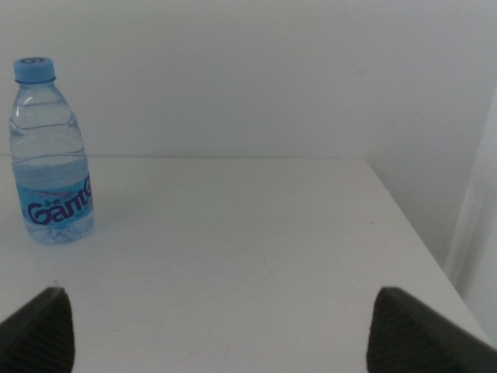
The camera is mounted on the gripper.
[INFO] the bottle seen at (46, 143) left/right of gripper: left
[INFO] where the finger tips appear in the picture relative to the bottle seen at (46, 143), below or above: below
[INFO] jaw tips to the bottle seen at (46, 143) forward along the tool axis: 305 millimetres
